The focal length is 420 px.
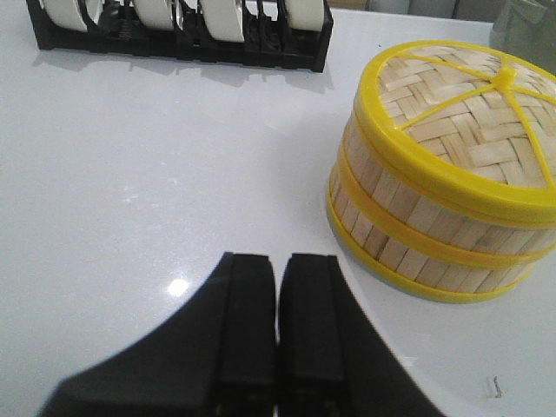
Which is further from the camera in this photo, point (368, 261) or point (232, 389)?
point (368, 261)

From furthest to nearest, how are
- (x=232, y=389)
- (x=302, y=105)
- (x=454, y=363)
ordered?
(x=302, y=105) > (x=454, y=363) > (x=232, y=389)

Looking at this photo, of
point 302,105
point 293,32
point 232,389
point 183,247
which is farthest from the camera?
point 293,32

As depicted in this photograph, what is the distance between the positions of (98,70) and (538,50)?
630 millimetres

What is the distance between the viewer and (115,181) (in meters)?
0.441

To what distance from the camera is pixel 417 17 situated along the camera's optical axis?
834 mm

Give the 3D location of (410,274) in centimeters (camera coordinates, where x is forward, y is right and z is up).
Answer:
(37.8, 11.7, -7.5)

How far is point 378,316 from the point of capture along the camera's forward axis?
37.1 centimetres

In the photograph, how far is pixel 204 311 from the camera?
0.085 meters

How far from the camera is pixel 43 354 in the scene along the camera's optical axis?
1.025ft

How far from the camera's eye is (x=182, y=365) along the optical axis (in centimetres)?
6.9

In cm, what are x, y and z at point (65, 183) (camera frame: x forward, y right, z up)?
(42.9, -21.3, 0.5)

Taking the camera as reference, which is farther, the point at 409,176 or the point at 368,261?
the point at 368,261

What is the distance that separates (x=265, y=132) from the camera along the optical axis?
532 mm

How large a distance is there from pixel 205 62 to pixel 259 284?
1.890 feet

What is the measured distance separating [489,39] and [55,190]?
0.718m

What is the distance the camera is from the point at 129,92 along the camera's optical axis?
551 mm

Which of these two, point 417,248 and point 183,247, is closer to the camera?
point 417,248

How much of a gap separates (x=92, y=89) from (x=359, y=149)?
1.204 feet

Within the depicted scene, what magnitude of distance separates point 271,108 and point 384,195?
0.268 meters

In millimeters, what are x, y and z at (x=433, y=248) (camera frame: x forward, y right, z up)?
(344, 125, -48)

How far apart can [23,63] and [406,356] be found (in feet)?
1.884

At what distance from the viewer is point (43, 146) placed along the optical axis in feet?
1.517
